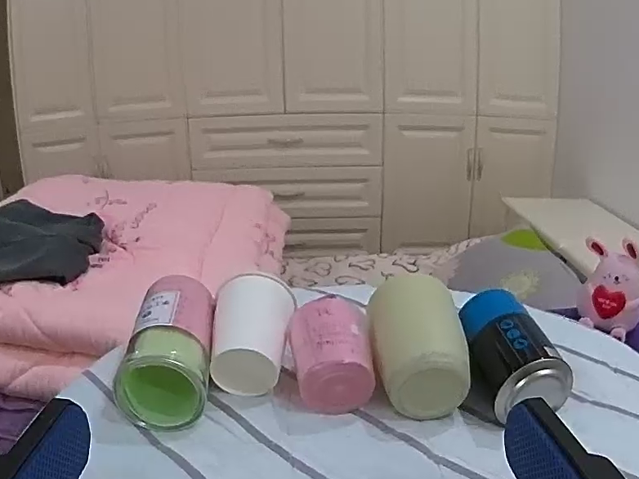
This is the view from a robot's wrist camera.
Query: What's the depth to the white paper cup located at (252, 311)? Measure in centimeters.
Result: Around 39.6 centimeters
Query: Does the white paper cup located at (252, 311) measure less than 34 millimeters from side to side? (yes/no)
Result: No
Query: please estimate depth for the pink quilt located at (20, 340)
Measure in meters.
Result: Around 0.834 meters
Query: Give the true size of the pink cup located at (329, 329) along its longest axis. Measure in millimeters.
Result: Around 89 millimeters
